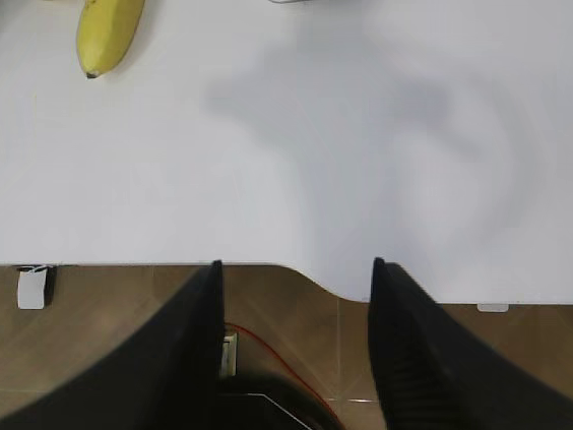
How far is point x=304, y=124 from me, looking through this camera? Reply in plain English.
I'd estimate 13.8 in.
What distance separates point x=185, y=125 from point x=17, y=186? Reply in plain English.
Best guess: 5.2 in.
camera to the banana distance pls
Reply in plain English.
That's 13.9 in.
